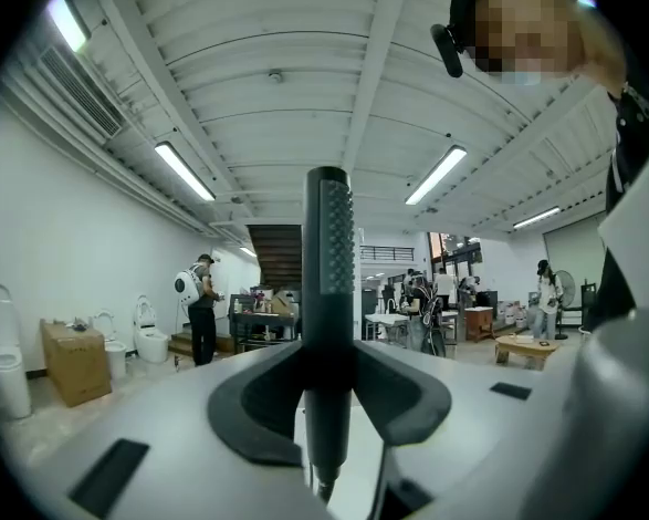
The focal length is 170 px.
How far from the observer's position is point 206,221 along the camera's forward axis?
3245mm

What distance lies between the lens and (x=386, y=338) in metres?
3.073

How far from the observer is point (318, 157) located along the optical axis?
1859 mm

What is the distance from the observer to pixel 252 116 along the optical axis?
48.81 inches

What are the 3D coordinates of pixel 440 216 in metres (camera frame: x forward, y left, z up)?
(3.107, -2.492, 0.943)

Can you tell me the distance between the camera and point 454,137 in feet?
4.237

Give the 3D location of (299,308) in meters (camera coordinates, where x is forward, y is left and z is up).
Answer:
(3.492, 0.549, -1.043)

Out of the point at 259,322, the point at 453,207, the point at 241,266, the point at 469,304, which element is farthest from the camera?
the point at 241,266

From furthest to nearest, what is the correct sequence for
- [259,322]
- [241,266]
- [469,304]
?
[241,266] > [469,304] > [259,322]

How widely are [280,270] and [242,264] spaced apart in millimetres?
2313

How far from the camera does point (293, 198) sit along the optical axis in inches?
110.16

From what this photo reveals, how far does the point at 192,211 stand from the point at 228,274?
7.930 ft

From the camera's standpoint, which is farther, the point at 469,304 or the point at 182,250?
the point at 469,304

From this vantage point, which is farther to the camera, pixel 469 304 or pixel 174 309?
pixel 469 304

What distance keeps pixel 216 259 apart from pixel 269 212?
91.00 inches

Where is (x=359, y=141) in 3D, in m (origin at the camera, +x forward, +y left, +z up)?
(1.406, -0.346, 1.159)

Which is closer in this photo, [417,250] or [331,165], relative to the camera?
[331,165]

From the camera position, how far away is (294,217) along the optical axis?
126.42 inches

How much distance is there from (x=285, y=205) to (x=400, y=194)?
205.5 cm

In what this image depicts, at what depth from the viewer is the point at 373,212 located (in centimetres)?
321.7

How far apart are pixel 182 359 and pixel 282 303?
1.955 metres

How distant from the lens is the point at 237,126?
52.20 inches

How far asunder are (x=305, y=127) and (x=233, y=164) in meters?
1.109
